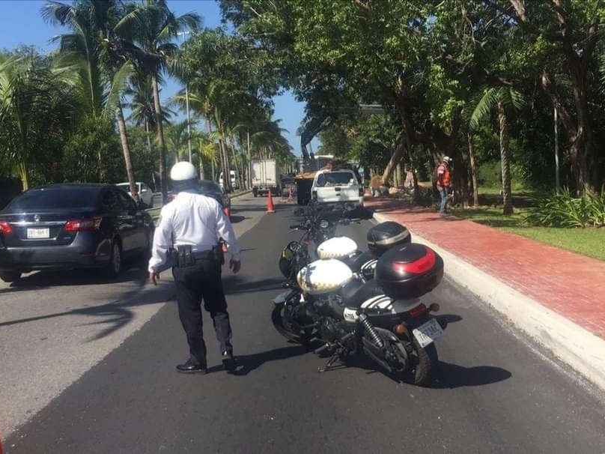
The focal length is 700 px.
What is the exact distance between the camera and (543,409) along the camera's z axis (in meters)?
5.12

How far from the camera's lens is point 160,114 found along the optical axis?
32.0 metres

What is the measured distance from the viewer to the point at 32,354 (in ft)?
23.2

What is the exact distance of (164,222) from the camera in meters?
5.99

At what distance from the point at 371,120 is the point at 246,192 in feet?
83.3

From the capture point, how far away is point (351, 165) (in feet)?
168

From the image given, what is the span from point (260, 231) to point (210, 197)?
14.3m

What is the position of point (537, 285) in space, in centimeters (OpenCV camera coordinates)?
(304, 76, 895)

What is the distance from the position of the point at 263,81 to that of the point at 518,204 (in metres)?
11.2

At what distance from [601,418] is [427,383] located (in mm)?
1370

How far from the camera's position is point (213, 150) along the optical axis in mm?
64855

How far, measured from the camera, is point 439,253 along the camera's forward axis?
12.8 meters

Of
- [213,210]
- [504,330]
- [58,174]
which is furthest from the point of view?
[58,174]

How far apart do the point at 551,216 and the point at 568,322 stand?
12.1m

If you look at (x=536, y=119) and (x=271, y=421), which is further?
(x=536, y=119)

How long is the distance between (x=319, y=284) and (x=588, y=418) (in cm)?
253

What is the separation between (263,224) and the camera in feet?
76.5

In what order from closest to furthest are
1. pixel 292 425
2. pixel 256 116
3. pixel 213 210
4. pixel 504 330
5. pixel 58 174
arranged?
pixel 292 425, pixel 213 210, pixel 504 330, pixel 58 174, pixel 256 116

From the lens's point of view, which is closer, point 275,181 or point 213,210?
point 213,210

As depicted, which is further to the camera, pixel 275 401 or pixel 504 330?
pixel 504 330

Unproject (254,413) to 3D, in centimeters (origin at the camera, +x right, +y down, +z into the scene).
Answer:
(-36, 139, 521)

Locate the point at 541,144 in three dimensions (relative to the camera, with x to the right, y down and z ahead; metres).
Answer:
(10.02, -3.43, 28.95)

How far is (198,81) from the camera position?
1117 inches
